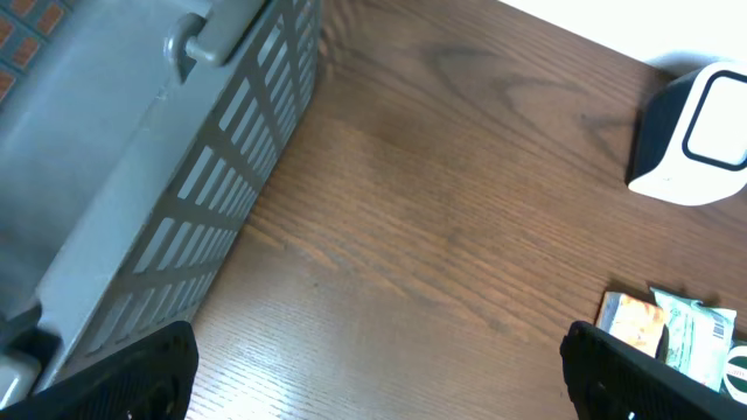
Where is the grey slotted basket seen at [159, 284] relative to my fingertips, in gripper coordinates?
left 11.1cm; down 4.7cm; forward 8.6cm

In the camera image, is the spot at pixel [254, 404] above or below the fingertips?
below

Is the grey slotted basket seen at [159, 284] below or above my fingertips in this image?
above

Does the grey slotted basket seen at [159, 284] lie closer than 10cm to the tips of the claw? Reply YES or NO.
NO

